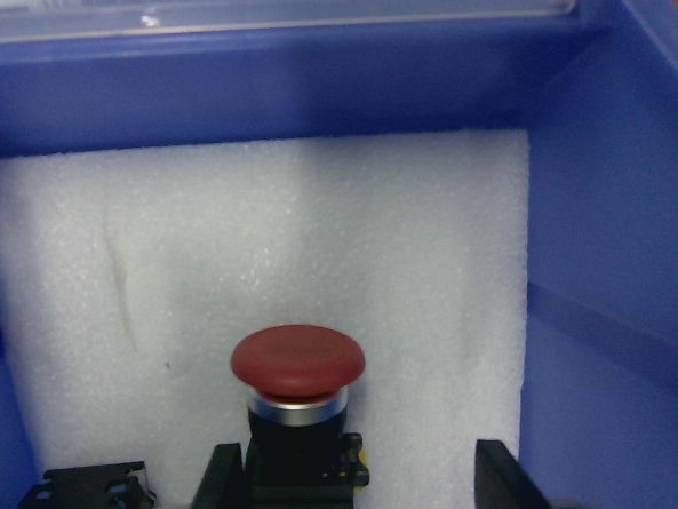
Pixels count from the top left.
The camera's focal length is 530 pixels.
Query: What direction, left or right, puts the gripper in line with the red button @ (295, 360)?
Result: left
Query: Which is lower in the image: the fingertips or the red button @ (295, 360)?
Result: the fingertips
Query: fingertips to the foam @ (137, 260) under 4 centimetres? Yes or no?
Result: no
